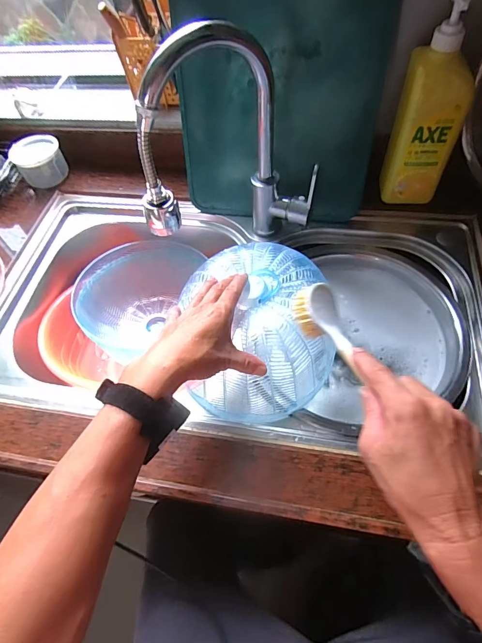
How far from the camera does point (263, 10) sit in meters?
0.510

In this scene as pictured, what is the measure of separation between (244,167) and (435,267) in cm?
35.6

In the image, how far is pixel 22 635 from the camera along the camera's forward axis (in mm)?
239

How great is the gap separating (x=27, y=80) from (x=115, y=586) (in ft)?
4.077

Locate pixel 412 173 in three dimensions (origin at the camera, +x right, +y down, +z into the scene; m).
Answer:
(0.273, -0.236, 0.608)

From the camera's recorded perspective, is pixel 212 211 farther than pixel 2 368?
Yes

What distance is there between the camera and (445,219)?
0.671 meters

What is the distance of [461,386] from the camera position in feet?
1.656

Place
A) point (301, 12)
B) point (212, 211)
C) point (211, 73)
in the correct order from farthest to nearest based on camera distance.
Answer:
1. point (212, 211)
2. point (211, 73)
3. point (301, 12)

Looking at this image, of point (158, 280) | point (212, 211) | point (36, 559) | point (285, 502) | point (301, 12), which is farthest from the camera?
point (158, 280)

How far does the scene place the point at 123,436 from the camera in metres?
0.312

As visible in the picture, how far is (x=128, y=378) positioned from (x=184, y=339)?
0.212ft

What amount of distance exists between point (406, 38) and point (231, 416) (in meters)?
0.595

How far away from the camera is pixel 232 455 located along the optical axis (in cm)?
45.4

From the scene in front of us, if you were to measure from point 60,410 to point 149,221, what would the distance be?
0.283m

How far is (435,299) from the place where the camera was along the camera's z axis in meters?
0.602

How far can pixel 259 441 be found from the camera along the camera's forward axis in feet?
1.508

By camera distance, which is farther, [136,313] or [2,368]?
[136,313]

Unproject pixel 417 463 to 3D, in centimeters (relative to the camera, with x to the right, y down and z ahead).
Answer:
(12.8, 10.3, 27.6)

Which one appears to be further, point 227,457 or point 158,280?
point 158,280

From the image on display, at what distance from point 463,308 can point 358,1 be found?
436mm

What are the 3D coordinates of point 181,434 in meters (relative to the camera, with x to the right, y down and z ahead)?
(-0.073, 0.139, 0.470)

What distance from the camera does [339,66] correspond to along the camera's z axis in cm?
52.7
